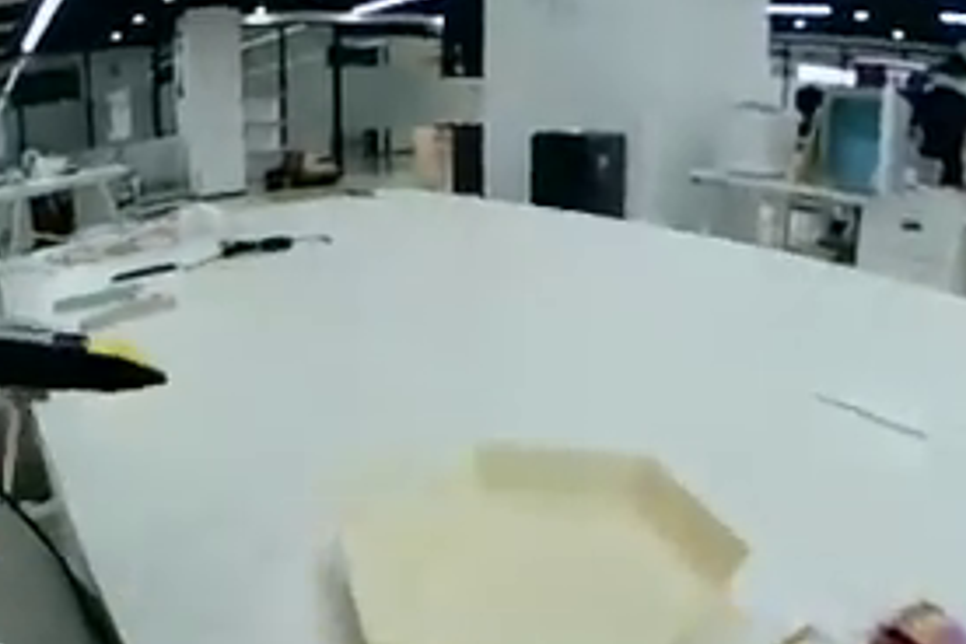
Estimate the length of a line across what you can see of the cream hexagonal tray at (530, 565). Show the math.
Physical size ≈ 20.6 cm
Edges: (343, 539), (727, 592)
Size in pixels = √((727 − 343)² + (592 − 539)²) = 388 px
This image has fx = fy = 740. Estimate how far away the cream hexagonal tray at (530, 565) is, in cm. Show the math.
Depth = focal length × physical size ÷ size in pixels = 740 × 20.6 ÷ 388 = 39.3 cm
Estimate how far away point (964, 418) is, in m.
0.590
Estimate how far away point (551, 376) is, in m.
0.683
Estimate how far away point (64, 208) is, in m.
4.553
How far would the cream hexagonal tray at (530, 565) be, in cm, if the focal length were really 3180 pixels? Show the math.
Depth = focal length × physical size ÷ size in pixels = 3180 × 20.6 ÷ 388 = 168.8 cm
